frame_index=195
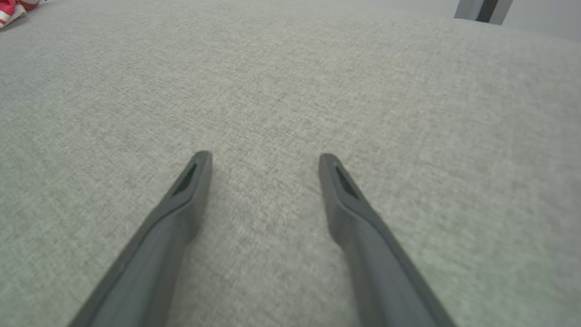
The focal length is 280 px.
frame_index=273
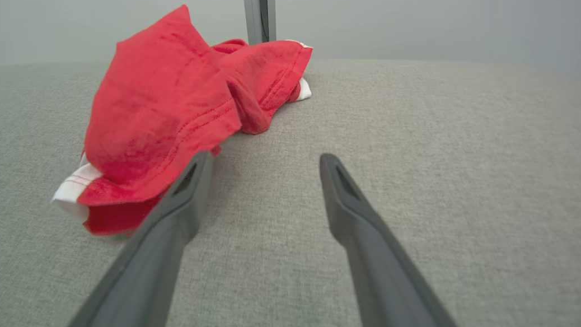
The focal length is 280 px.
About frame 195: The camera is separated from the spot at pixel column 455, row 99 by 12.9 cm.
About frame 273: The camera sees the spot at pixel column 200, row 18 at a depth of 62.7 cm.
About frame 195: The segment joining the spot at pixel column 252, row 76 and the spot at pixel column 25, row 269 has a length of 12.5 cm.
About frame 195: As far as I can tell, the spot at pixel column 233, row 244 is 8.5 cm from the camera.
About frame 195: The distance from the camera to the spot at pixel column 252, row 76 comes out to 14.8 cm.
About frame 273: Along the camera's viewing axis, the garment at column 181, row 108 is 14.5 cm out.
